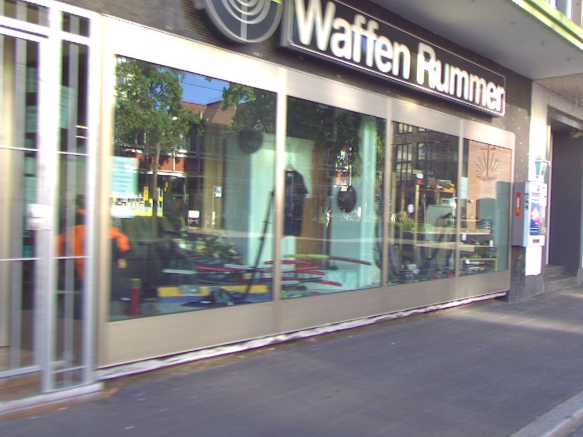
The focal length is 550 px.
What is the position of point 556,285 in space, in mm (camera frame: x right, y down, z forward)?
(5076, 1241, 10575)

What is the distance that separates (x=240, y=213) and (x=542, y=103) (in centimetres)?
648

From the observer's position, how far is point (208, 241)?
20.3 feet

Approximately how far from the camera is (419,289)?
6.98 metres

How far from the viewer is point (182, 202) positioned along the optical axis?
6559 mm

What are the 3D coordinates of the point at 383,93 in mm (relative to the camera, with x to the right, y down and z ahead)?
(1061, -1377, 6352)

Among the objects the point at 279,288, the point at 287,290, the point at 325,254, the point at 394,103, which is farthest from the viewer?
the point at 325,254

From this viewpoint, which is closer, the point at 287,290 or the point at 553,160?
the point at 287,290

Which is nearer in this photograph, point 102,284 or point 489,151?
point 102,284

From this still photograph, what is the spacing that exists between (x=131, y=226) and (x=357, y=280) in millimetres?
2675

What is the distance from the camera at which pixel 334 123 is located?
269 inches

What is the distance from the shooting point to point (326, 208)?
23.0ft

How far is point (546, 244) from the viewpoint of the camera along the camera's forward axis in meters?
10.2

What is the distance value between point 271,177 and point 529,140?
5.25 metres

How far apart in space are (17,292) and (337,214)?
404 centimetres

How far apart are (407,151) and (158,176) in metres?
4.52

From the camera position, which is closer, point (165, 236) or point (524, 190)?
point (165, 236)

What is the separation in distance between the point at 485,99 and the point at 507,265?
9.17 feet

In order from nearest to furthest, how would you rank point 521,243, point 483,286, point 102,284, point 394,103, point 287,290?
1. point 102,284
2. point 287,290
3. point 394,103
4. point 483,286
5. point 521,243

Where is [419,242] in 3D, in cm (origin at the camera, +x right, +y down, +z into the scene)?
(202, 37, 870)

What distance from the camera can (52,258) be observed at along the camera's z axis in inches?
147

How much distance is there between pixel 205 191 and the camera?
6428mm

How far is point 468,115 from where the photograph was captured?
7.83m
